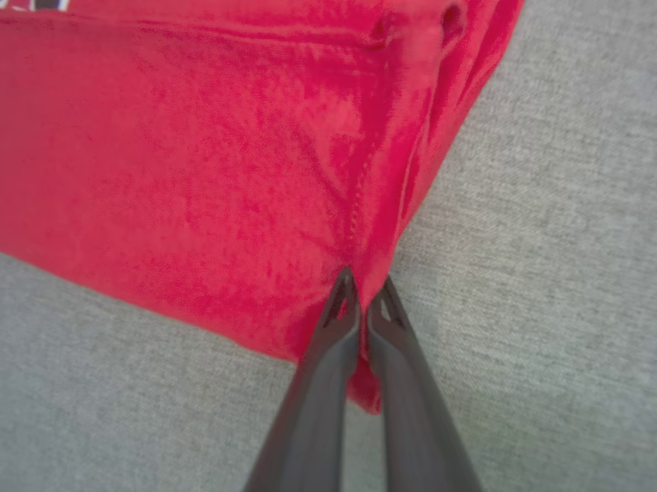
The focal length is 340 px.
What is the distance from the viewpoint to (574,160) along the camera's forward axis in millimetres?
90

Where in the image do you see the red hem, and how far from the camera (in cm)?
(241, 178), 10.6 cm

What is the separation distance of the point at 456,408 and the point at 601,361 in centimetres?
4.3

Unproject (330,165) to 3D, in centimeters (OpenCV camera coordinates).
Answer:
(0.1, -2.4, 9.9)

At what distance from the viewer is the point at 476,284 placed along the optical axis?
0.095 m

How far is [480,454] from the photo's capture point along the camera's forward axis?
0.096 m

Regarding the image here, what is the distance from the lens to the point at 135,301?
116mm

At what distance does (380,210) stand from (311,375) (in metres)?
0.048

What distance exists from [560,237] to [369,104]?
2.59 inches

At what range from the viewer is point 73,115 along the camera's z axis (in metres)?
0.118

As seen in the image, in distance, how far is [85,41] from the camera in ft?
0.382

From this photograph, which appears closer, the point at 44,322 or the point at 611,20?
the point at 611,20

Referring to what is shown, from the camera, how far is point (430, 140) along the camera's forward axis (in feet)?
0.300

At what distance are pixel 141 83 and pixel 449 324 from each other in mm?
125

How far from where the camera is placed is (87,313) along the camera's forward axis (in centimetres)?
12.4

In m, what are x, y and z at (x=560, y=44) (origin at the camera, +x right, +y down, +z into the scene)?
(0.067, -0.058, 0.091)

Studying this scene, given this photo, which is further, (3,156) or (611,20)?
(3,156)

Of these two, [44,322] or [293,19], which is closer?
[293,19]
